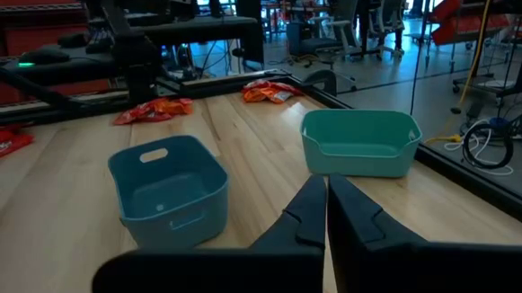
the teal bin at [360, 142], width Answer: 14.1 centimeters
What's farther from the viewpoint: the blue bin at [172, 187] or the teal bin at [360, 142]? Answer: the teal bin
